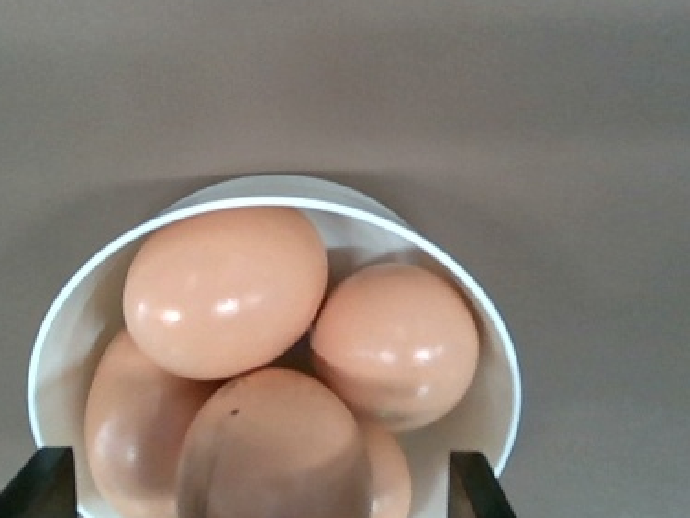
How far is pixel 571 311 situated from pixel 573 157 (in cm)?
4.8

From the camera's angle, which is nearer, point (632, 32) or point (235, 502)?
point (235, 502)

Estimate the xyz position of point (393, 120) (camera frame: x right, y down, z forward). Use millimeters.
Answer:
(13, -37, 186)

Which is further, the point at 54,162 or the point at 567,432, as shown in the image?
the point at 567,432

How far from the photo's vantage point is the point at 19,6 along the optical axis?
0.552 ft

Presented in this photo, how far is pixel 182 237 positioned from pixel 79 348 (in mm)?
49

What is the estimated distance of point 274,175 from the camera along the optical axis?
190 millimetres

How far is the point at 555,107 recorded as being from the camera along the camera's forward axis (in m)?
0.186

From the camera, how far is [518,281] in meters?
0.208

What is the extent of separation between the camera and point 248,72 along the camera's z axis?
178 millimetres

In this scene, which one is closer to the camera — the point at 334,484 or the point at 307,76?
the point at 334,484

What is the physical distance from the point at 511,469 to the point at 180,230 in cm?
14.4

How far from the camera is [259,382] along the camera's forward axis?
15.6 centimetres

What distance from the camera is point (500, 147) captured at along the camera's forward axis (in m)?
0.190

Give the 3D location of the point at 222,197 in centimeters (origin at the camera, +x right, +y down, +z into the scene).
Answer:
(-2.8, -1.4, 16.2)

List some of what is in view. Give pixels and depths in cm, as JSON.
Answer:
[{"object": "egg", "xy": [276, 489], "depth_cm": 14.0}]

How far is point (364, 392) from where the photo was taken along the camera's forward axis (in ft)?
0.544

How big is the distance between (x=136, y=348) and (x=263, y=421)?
44 millimetres
